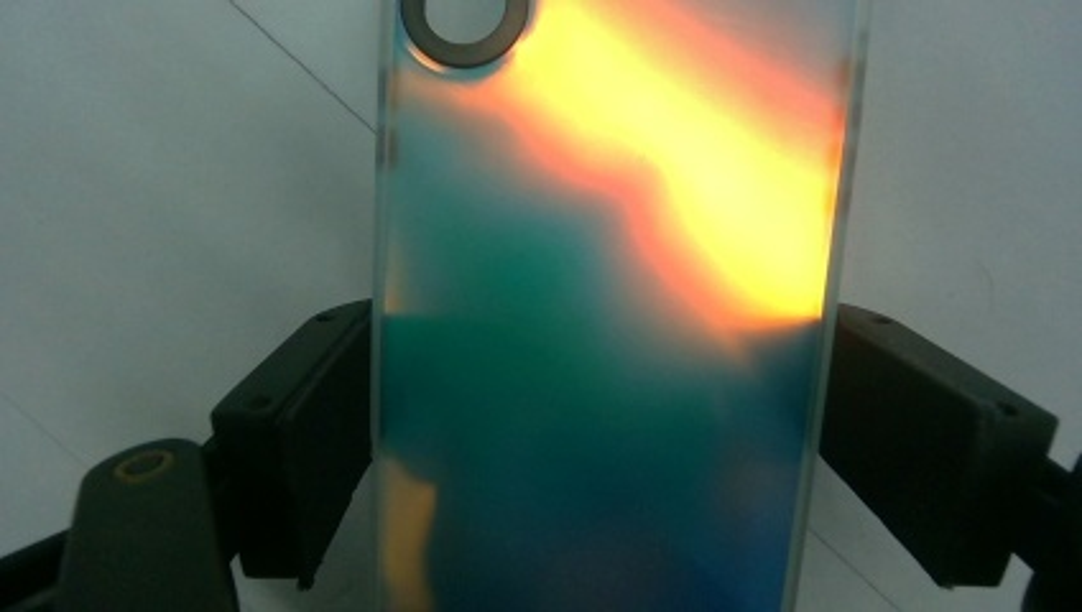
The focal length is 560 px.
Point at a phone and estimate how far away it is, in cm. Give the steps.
Pixel: (613, 317)
Edge pixels: (376, 306), (835, 306)
Size in the image = 835 - 376 = 459 px
True size ~ 6.3 cm
Depth = focal length * true size / size in the image = 560 * 6.3 / 459 = 7.7 cm
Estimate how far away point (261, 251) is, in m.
0.110
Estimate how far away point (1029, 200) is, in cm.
10.2
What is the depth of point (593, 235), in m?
0.072
